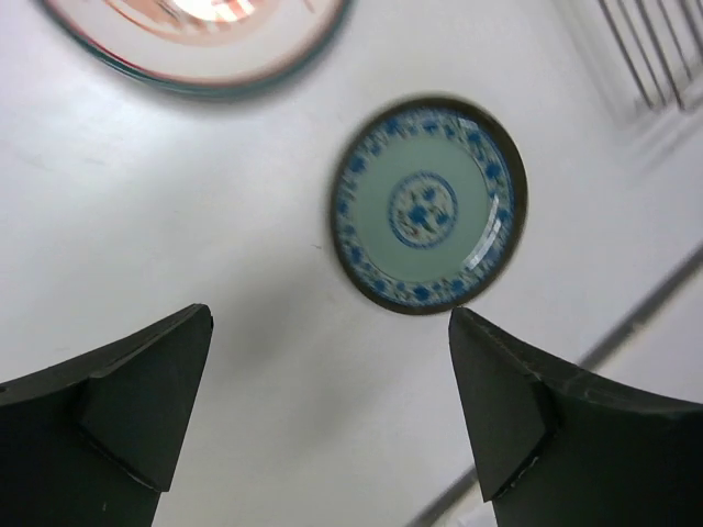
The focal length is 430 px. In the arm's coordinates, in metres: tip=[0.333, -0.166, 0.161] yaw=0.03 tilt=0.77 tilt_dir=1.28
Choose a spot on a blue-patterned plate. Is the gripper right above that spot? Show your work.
Blue-patterned plate: pixel (431, 192)
Spot straight below the gripper: (274, 258)
Gap right in the picture ≈ 0.111 m
Gap up in the picture ≈ 0.044 m
Picture right, in the arm's axes = (cos(yaw), sin(yaw)) = (cos(0.03), sin(0.03)) = (1.000, 0.030)
Picture up, in the arm's axes = (-sin(yaw), cos(yaw)) = (-0.030, 1.000)
Move = gap right * picture right + gap up * picture up = 0.111 * (1.000, 0.030) + 0.044 * (-0.030, 1.000) = (0.110, 0.047) m
New position = tip + move = (0.333, -0.166) + (0.110, 0.047) = (0.443, -0.119) m
Length of the move = sqrt(0.110^2 + 0.047^2) = 0.120 m
Lined up (within 0.02 m)? 0.120 >= 0.02, so no
